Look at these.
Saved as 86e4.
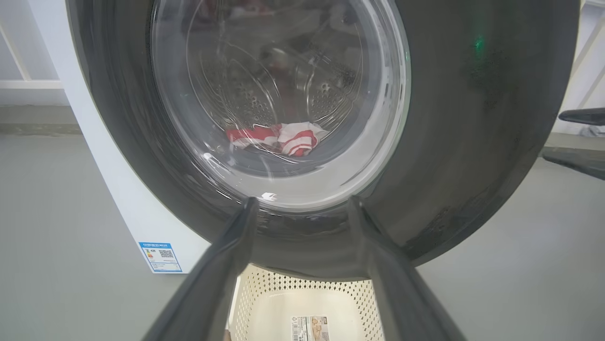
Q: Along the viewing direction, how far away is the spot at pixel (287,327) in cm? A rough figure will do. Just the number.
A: 49
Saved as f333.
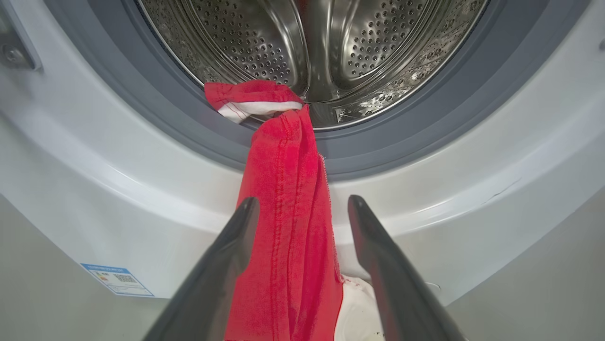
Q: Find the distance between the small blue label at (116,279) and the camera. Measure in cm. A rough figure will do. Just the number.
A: 36
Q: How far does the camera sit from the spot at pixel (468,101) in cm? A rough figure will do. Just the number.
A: 17
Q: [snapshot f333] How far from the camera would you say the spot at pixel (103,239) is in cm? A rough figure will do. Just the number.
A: 27
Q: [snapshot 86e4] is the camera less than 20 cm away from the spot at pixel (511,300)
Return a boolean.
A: False
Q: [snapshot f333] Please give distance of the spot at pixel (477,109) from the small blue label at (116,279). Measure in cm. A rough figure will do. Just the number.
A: 52
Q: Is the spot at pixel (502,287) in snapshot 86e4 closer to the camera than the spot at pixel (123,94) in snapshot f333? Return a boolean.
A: False
